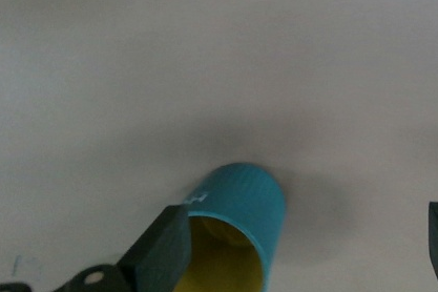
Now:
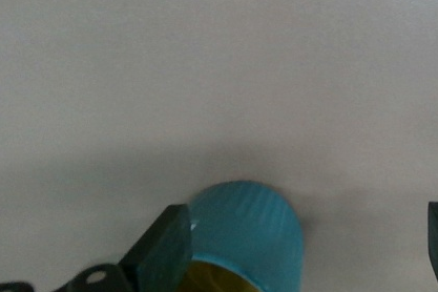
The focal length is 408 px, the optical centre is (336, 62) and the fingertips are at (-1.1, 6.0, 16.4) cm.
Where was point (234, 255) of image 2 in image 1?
[236, 216]
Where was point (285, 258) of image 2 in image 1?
[268, 221]
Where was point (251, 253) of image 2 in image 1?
[247, 216]
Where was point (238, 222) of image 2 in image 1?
[237, 191]
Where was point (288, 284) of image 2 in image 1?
[271, 240]
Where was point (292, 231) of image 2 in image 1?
[279, 201]
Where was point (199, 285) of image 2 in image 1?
[214, 234]
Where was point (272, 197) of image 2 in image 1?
[262, 175]
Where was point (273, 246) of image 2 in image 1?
[263, 212]
